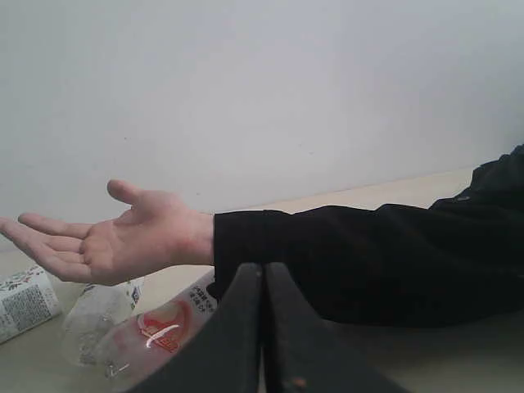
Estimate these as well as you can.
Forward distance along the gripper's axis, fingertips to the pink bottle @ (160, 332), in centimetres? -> approximately 17.6 centimetres
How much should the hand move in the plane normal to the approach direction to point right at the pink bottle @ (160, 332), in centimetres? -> left: 8.4 centimetres / down: 16.5 centimetres
